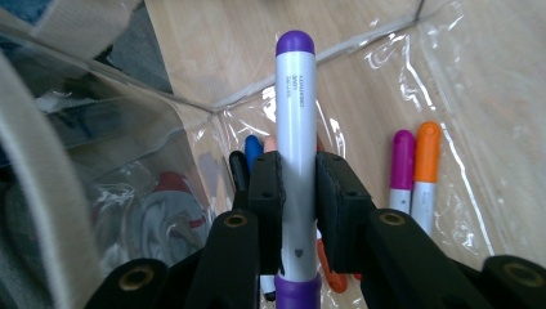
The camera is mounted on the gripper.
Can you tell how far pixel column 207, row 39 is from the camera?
28.2 centimetres
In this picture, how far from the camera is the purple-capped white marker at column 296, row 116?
10.5 centimetres
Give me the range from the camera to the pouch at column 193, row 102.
28.2 centimetres
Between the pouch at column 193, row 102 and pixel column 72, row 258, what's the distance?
23.6 centimetres
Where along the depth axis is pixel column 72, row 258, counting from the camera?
6.2 centimetres
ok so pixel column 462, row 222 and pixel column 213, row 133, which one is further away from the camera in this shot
pixel column 213, row 133
